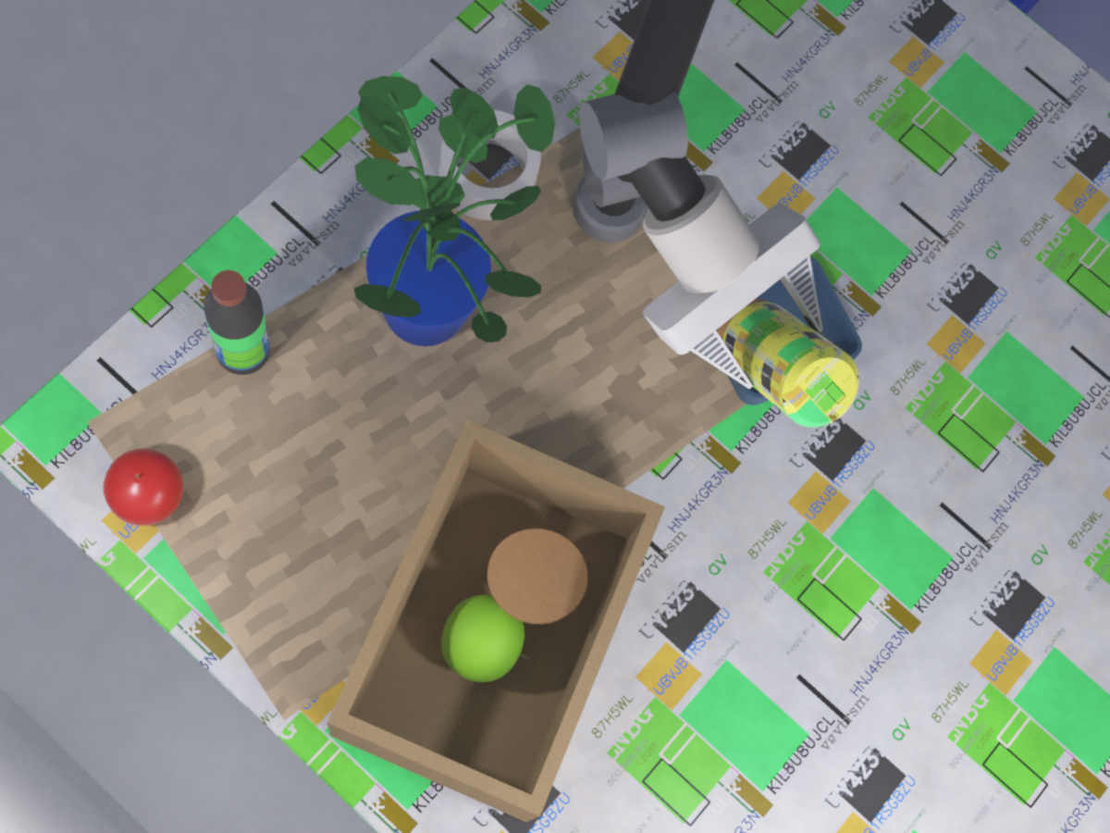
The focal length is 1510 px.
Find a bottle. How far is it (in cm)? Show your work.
Pixel: (237, 324)
Edge pixels: (209, 329), (264, 314)
Size in the image = √((264 − 209)² + (329 − 314)²) = 57 px
Real size ≈ 5.1 cm
Distance = focal length × real size ÷ size in the image = 1510 × 5.1 ÷ 57 = 135.1 cm
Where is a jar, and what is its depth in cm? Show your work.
Pixel: (791, 363)
Edge pixels: (762, 393), (814, 331)
Size in the image = √((814 − 762)² + (393 − 331)²) = 81 px
Real size ≈ 6.3 cm
Distance = focal length × real size ÷ size in the image = 1510 × 6.3 ÷ 81 = 117.4 cm
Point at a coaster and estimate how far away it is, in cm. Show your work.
Pixel: (536, 576)
Edge pixels: (487, 576), (586, 576)
Size in the image = 586 − 487 = 99 px
Real size ≈ 9.3 cm
Distance = focal length × real size ÷ size in the image = 1510 × 9.3 ÷ 99 = 141.8 cm
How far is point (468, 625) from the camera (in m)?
1.383
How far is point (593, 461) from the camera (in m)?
1.527
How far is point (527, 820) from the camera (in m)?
1.390
